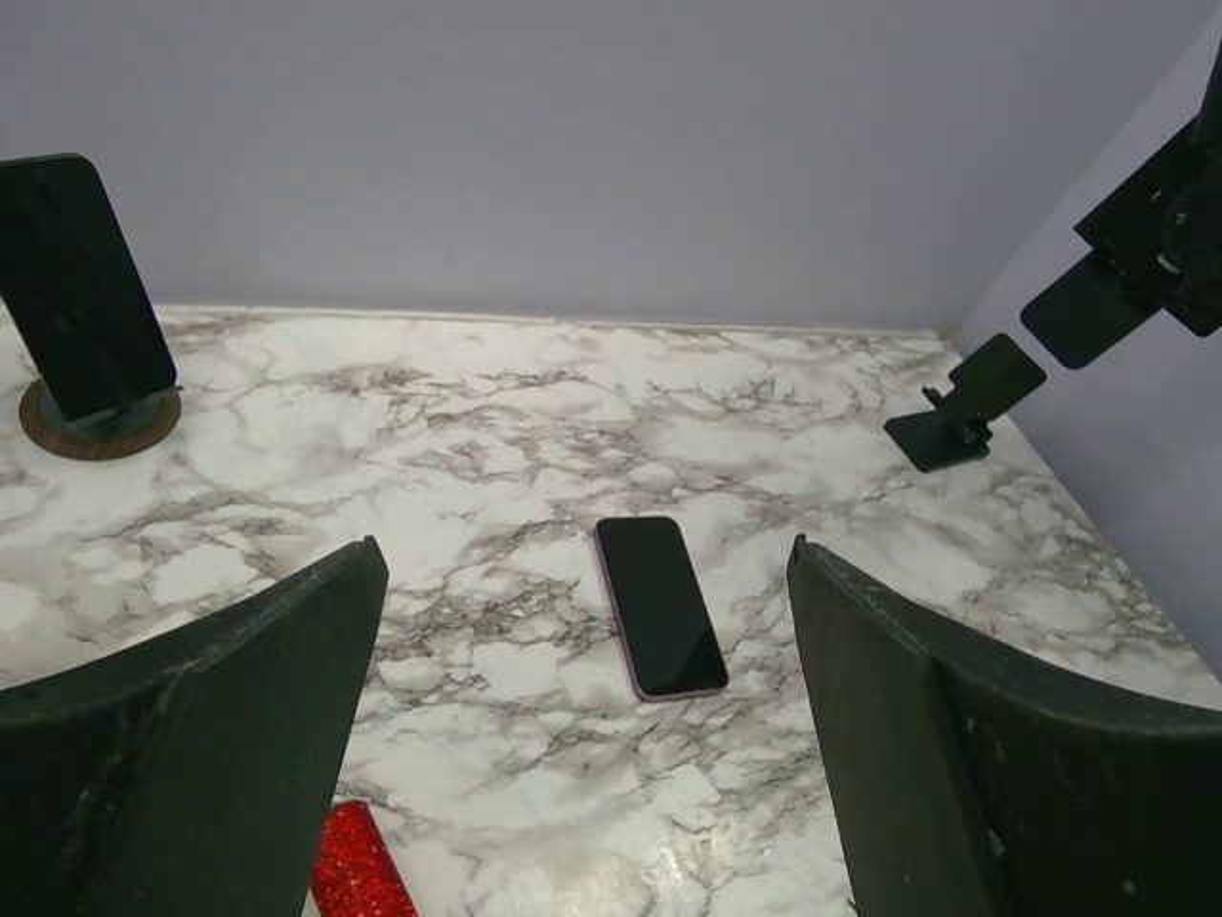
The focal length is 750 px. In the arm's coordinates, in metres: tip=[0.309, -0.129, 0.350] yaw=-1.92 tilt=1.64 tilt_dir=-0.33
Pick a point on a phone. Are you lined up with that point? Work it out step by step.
Phone: pixel (669, 639)
Going straight down, the gripper lands: below the picture
Offset right in the picture ~ 0.147 m
Offset up in the picture ~ 0.192 m
Picture right, in the arm's axes = (cos(yaw), sin(yaw)) = (cos(-1.92), sin(-1.92)) = (-0.342, -0.940)
Picture up, in the arm's axes = (-sin(yaw), cos(yaw)) = (0.940, -0.342)
Move = offset right * picture right + offset up * picture up = 0.147 * (-0.342, -0.940) + 0.192 * (0.940, -0.342) = (0.130, -0.204) m
Goal = tip + move = (0.309, -0.129) + (0.130, -0.204) = (0.439, -0.333) m
Length of the move = sqrt(0.130**2 + (-0.204)**2) = 0.242 m
Lined up (within 0.02 m)? 0.242 >= 0.02, so no
